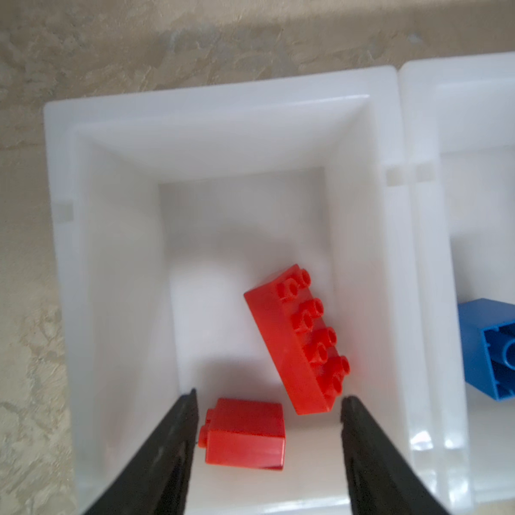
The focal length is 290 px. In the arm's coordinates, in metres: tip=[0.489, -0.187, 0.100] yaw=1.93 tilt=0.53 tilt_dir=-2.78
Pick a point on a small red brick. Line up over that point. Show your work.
Small red brick: pixel (245, 434)
Spot straight below the gripper: (269, 351)
Gap right in the image ≈ -0.012 m
Gap up in the image ≈ -0.029 m
Image right, in the arm's axes = (cos(yaw), sin(yaw)) = (cos(1.93), sin(1.93)) = (-0.352, 0.936)
Image up, in the arm's axes = (-sin(yaw), cos(yaw)) = (-0.936, -0.352)
Move = gap right × image right + gap up × image up = -0.012 × (-0.352, 0.936) + (-0.029) × (-0.936, -0.352) = (0.031, -0.001) m
Target = tip + move = (0.489, -0.187) + (0.031, -0.001) = (0.520, -0.188) m
Length of the move = √(0.031² + (-0.001)²) = 0.031 m
Lined up before the move (within 0.02 m)? 0.031 ≥ 0.02, so no
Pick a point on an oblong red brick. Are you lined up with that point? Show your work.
Oblong red brick: pixel (296, 344)
Spot straight below the gripper: (269, 351)
Gap right in the image ≈ 0.012 m
Gap up in the image ≈ 0.014 m
Image right, in the arm's axes = (cos(yaw), sin(yaw)) = (cos(1.93), sin(1.93)) = (-0.352, 0.936)
Image up, in the arm's axes = (-sin(yaw), cos(yaw)) = (-0.936, -0.352)
Move = gap right × image right + gap up × image up = 0.012 × (-0.352, 0.936) + 0.014 × (-0.936, -0.352) = (-0.017, 0.006) m
Target = tip + move = (0.489, -0.187) + (-0.017, 0.006) = (0.472, -0.181) m
Length of the move = √((-0.017)² + 0.006²) = 0.018 m
Lined up (within 0.02 m)? 0.018 < 0.02, so yes
